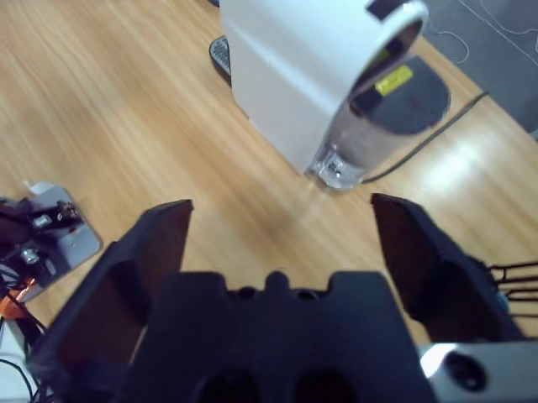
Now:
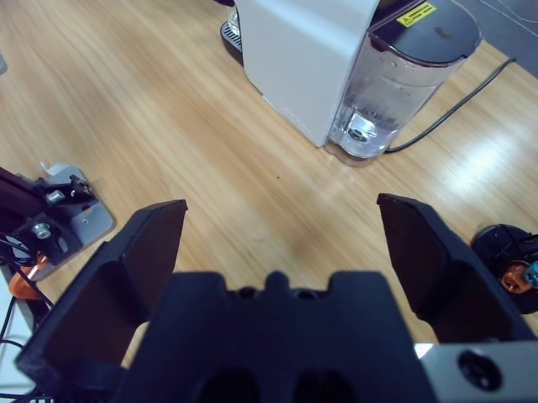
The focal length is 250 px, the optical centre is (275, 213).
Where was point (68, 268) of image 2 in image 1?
[56, 289]
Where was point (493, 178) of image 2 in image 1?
[454, 209]
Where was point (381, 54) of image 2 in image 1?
[358, 118]
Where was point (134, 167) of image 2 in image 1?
[121, 188]
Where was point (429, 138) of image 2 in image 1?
[401, 169]
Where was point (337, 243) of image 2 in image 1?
[313, 267]
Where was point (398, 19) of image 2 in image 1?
[377, 85]
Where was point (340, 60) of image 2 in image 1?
[322, 116]
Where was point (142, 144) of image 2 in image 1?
[128, 165]
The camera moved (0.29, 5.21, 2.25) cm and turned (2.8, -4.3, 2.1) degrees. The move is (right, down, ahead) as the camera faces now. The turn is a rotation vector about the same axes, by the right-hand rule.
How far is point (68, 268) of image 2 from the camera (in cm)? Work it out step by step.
Match in image 1: (56, 289)
Lens distortion: small
With the camera's turn undone = (56, 289) rotated by (-2.8, 4.3, -2.1) degrees = (87, 305)
Shift in y = 305 - 268 = 37 px
Pixels from centre = 305 - 213 = 92 px
Depth = (focal length × move down - pixels from centre × move ahead) / shift = (250 × 5.21 - 92 × 2.25) / 37 = (1302.5 - 207) / 37 = 1095.5 / 37 = 29.6 cm
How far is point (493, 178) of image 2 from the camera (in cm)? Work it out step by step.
Match in image 1: (454, 209)
Lens distortion: small
With the camera's turn undone = (454, 209) rotated by (-2.8, 4.3, -2.1) degrees = (484, 214)
Shift in y = 214 - 178 = 36 px
Pixels from centre = 214 - 213 = 1 px
Depth = (focal length × move down - pixels from centre × move ahead) / shift = (250 × 5.21 - 1 × 2.25) / 36 = (1302.5 - 2.25) / 36 = 1300.25 / 36 = 36.1 cm
